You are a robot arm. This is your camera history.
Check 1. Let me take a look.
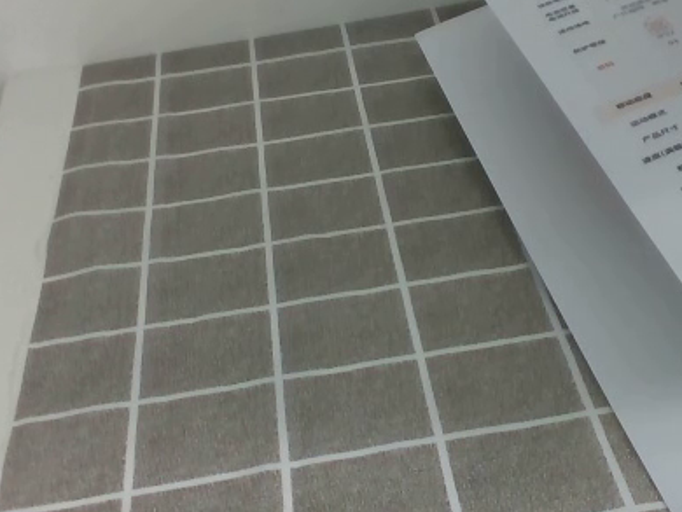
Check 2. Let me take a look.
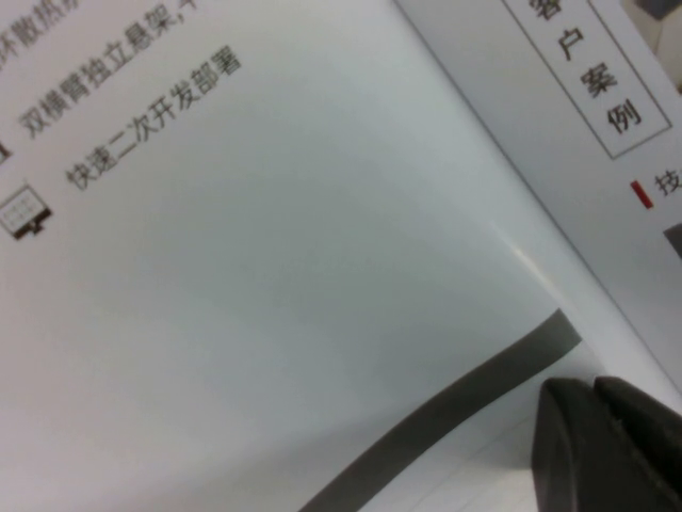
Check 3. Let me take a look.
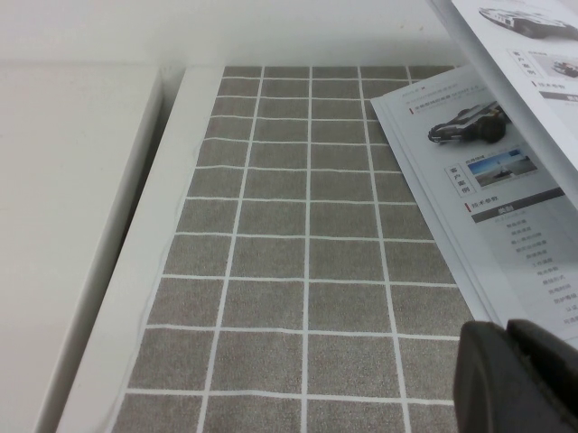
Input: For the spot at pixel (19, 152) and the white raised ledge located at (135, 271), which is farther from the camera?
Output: the spot at pixel (19, 152)
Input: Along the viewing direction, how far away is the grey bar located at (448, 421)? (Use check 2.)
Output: approx. 6.1 inches
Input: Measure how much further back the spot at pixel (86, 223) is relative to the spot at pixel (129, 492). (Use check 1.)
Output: approx. 5.4 inches
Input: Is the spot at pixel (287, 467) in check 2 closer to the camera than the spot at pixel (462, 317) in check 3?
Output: yes
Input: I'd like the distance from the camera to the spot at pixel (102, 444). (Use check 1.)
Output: approx. 14.6 inches
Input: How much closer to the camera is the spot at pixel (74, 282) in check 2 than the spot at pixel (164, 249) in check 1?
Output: 12.5 inches
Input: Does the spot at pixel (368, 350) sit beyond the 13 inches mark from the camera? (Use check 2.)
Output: no
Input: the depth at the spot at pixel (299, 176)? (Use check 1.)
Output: approx. 19.5 inches
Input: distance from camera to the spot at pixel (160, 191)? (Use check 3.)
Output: approx. 17.3 inches
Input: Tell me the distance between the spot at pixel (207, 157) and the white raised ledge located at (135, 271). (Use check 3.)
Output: approx. 5.6 inches
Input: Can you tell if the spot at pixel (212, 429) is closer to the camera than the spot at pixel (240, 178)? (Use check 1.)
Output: yes
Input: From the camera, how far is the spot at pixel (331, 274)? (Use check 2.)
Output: approx. 6.0 inches
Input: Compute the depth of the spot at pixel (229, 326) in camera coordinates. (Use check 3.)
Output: approx. 12.9 inches
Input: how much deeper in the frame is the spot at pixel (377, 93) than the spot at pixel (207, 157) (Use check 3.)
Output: approx. 3.4 inches
